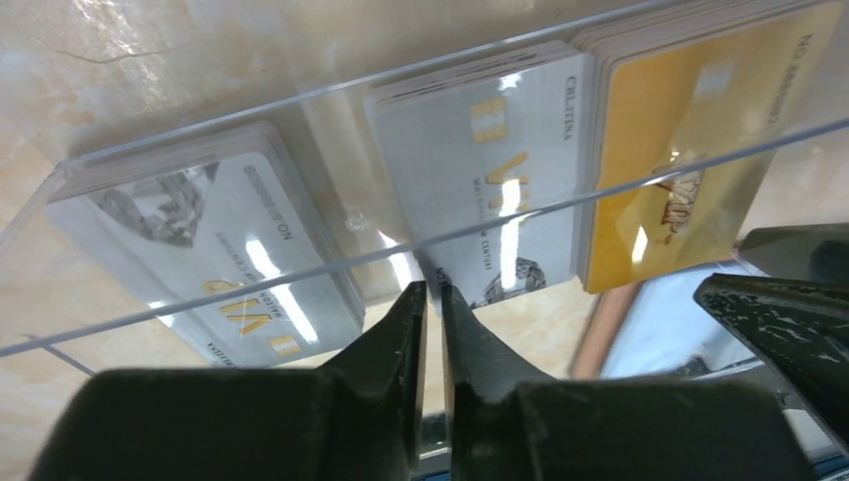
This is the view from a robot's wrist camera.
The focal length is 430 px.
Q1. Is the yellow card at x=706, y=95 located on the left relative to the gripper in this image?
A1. No.

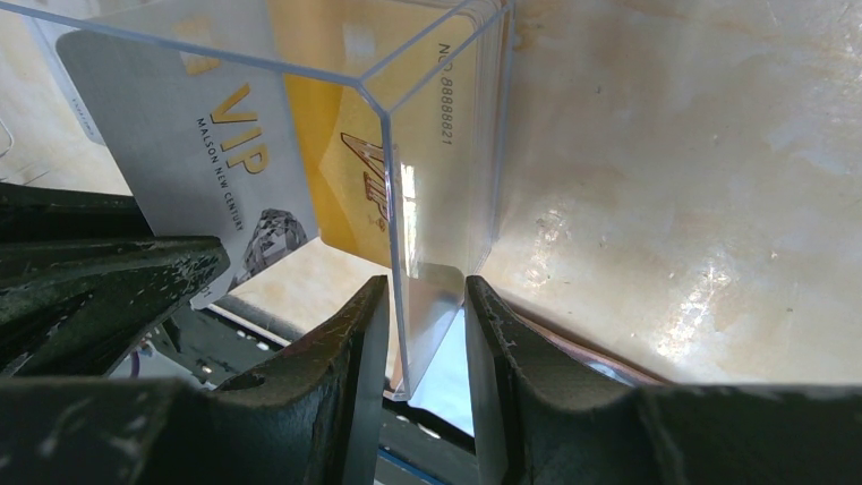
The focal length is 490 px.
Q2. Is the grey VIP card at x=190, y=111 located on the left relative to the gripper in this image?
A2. Yes.

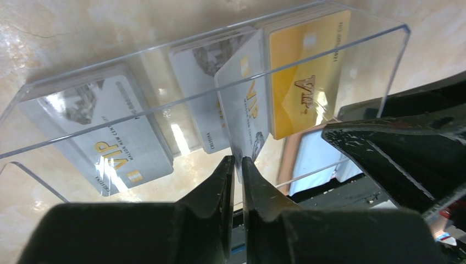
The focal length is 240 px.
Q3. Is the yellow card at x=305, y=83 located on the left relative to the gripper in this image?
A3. No.

